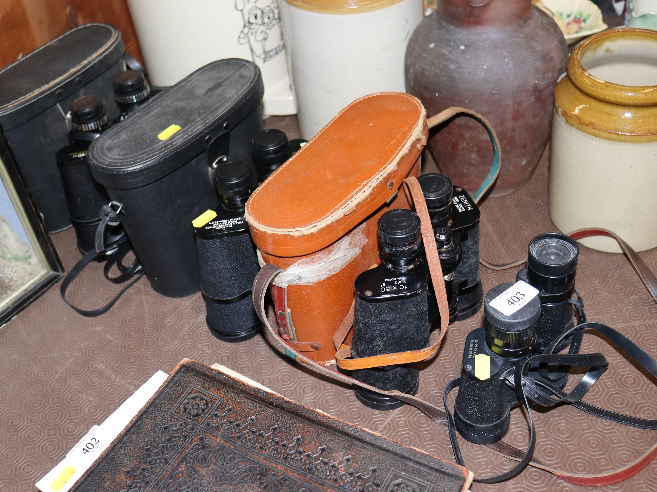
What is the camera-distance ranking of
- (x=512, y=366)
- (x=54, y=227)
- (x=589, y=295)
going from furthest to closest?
(x=54, y=227) > (x=589, y=295) > (x=512, y=366)

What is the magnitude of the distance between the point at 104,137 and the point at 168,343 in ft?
1.05

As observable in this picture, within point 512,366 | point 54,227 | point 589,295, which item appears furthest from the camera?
point 54,227

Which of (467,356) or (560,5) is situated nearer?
(467,356)

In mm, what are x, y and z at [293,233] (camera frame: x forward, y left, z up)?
(757, 40, 14)

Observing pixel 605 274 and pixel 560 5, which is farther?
pixel 560 5

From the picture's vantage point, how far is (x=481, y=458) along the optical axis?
83 centimetres

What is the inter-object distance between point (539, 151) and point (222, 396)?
2.18 ft

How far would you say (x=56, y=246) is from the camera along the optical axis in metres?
1.19

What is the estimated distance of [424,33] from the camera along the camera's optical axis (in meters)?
1.03

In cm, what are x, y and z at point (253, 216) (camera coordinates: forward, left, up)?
(79, 9, 3)

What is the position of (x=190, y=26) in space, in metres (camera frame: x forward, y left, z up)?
(1.23, 0.26, 0.41)

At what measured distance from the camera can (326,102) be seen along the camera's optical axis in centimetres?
119

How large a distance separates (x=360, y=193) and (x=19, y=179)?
54cm

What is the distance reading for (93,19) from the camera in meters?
1.36

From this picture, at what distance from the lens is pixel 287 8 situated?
1.12m

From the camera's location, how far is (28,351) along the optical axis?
1024mm

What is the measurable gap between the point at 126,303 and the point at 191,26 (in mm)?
530

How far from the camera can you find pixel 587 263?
1.05 metres

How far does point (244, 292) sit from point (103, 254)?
0.33 metres

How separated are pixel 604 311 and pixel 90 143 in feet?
2.62

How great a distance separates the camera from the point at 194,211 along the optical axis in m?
0.98

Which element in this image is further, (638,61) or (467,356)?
(638,61)
